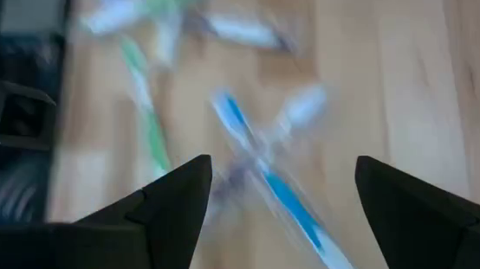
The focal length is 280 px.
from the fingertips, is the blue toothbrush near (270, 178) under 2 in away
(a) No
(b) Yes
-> (a)
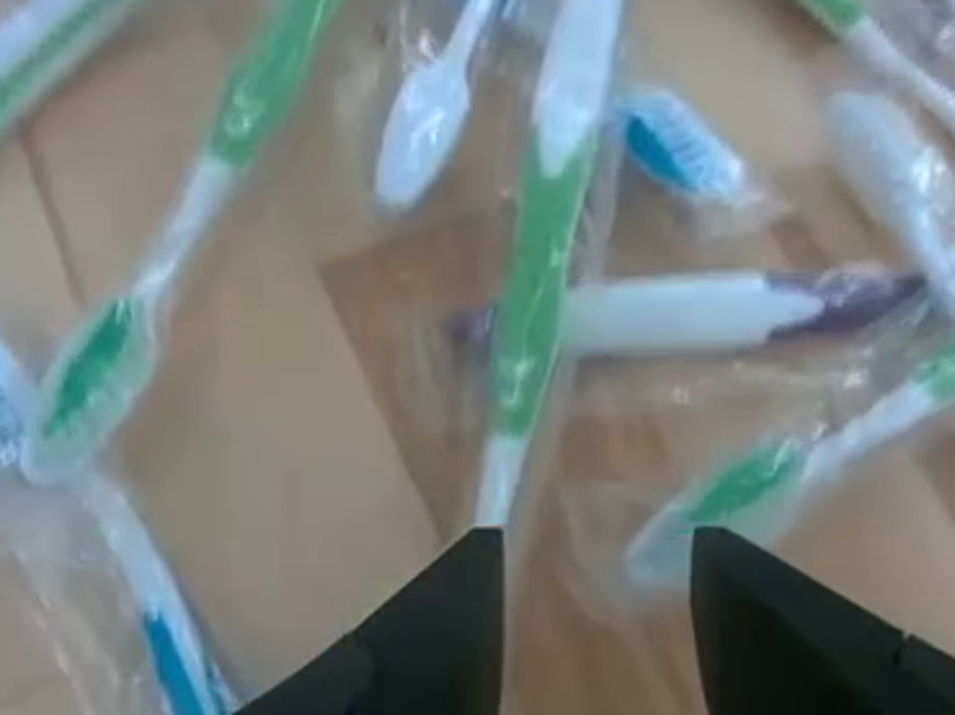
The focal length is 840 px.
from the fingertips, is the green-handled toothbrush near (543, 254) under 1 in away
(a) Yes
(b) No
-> (b)
